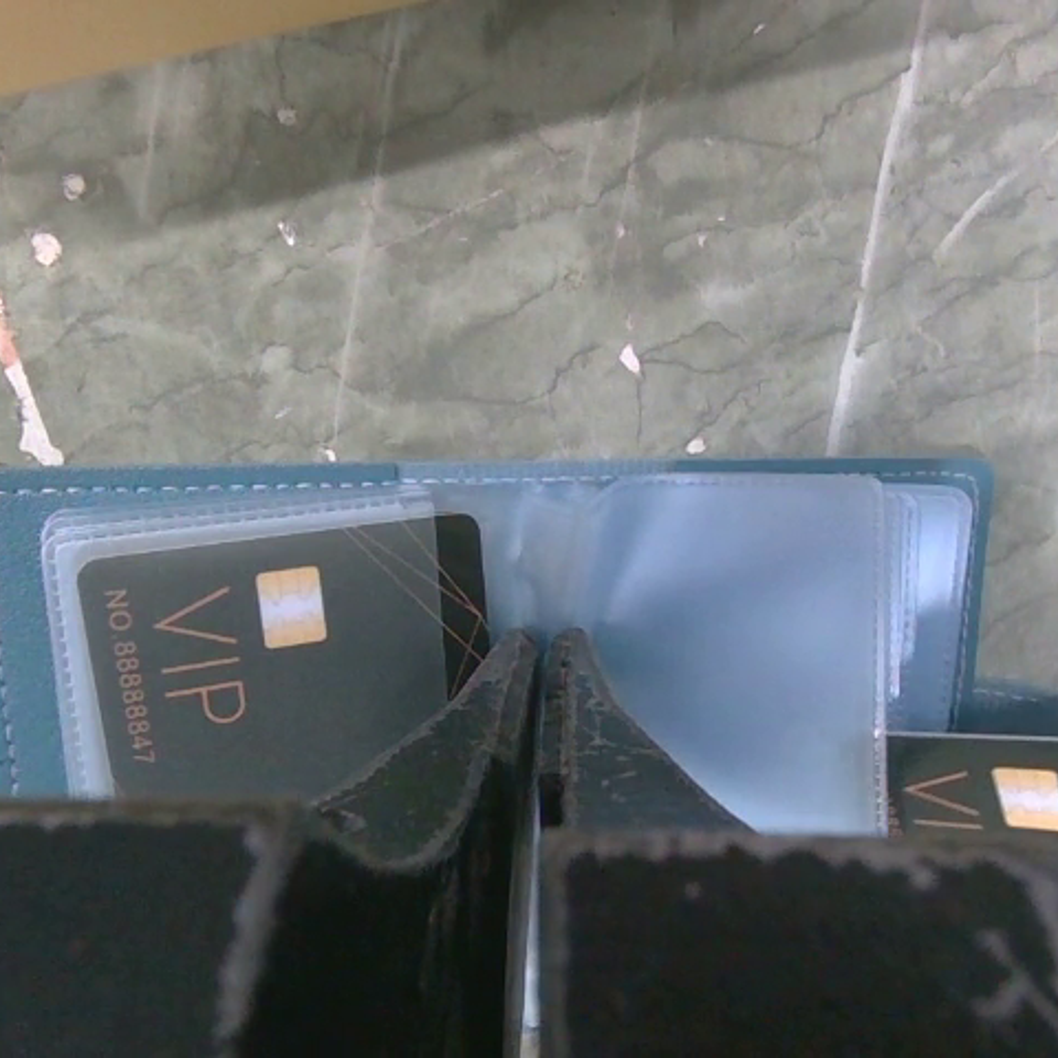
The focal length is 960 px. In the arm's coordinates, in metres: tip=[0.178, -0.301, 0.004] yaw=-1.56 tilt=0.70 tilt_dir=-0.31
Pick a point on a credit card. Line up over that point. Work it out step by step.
Credit card: pixel (281, 649)
Where the gripper would land: (540, 636)
Offset right in the picture ≈ -0.039 m
Offset up in the picture ≈ 0.004 m
Picture right, in the arm's axes = (cos(yaw), sin(yaw)) = (cos(-1.56), sin(-1.56)) = (0.011, -1.000)
Picture up, in the arm's axes = (-sin(yaw), cos(yaw)) = (1.000, 0.011)
Move = offset right × picture right + offset up × picture up = -0.039 × (0.011, -1.000) + 0.004 × (1.000, 0.011) = (0.004, 0.039) m
Target = tip + move = (0.178, -0.301) + (0.004, 0.039) = (0.182, -0.262) m
Length of the move = √(0.004² + 0.039²) = 0.039 m
Lined up before the move (within 0.02 m)? 0.039 ≥ 0.02, so no
